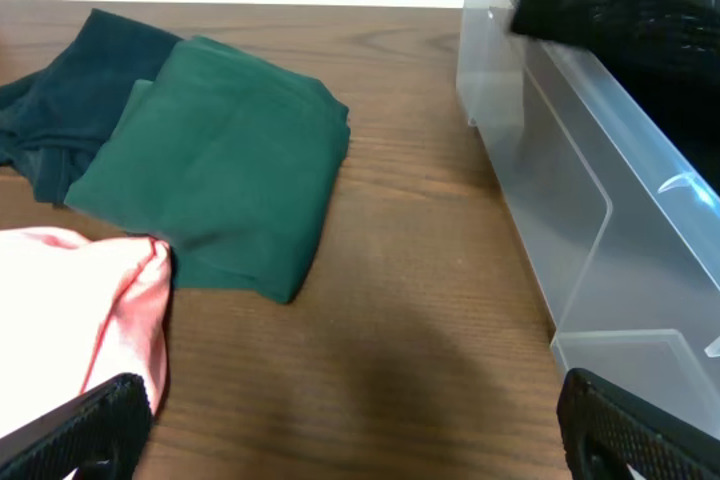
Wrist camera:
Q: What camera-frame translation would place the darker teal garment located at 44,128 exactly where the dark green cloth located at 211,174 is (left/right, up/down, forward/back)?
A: right by 15.1cm, down by 4.7cm, back by 8.3cm
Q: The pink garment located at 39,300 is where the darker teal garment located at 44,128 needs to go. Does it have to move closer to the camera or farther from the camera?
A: closer
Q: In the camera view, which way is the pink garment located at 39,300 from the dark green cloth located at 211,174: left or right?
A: left
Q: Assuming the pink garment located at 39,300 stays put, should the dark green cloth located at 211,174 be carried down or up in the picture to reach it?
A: down
